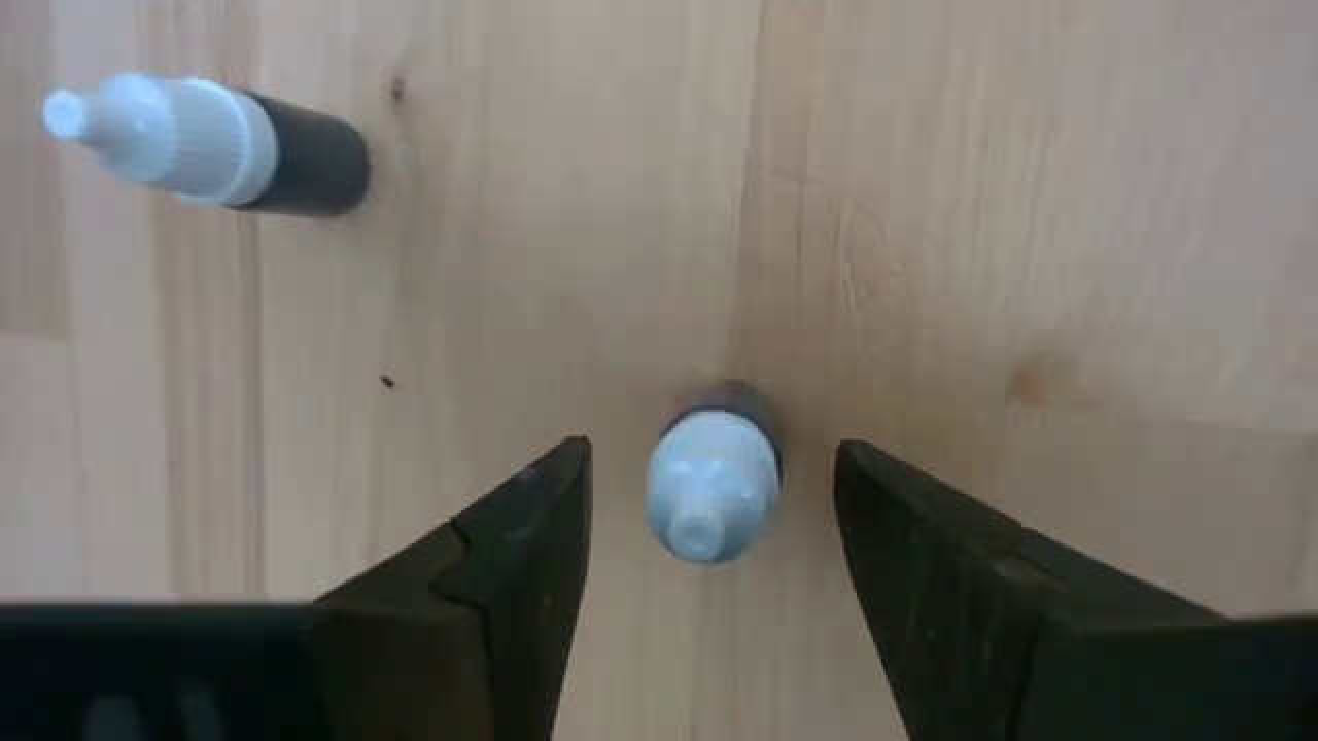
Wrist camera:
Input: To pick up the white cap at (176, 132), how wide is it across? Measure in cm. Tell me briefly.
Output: Edge to edge, the white cap at (176, 132) spans 1.5cm.
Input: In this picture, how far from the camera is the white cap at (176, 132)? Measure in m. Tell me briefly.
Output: The z-distance from the camera to the white cap at (176, 132) is 0.087m.
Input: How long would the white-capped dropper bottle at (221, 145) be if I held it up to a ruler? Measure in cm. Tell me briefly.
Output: The true length of the white-capped dropper bottle at (221, 145), not its pixel size, is 4.8cm.
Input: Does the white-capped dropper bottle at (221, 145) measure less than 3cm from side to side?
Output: Yes
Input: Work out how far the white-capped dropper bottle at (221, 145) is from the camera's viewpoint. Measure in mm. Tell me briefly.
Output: Looking through the camera, the white-capped dropper bottle at (221, 145) is about 93mm away.
